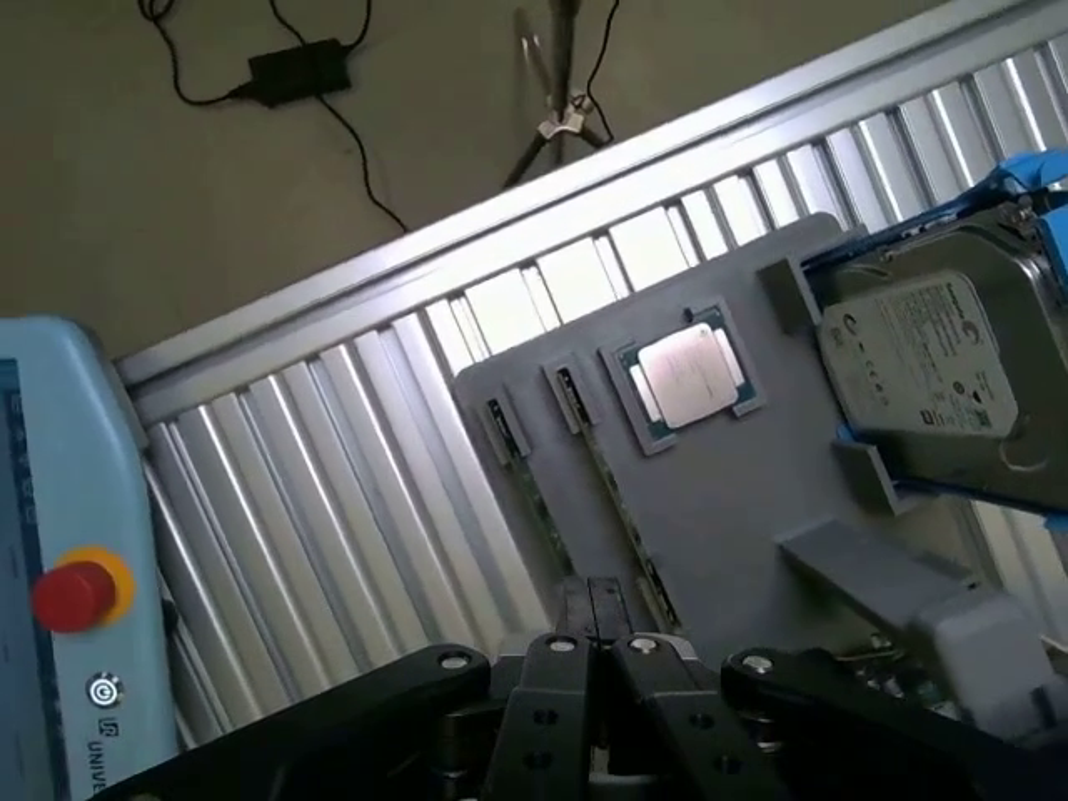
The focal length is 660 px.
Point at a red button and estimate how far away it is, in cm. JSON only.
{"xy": [72, 593], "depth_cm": 27.6}
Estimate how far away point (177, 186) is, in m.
1.141
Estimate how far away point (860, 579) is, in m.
0.255
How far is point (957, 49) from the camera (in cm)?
33.0
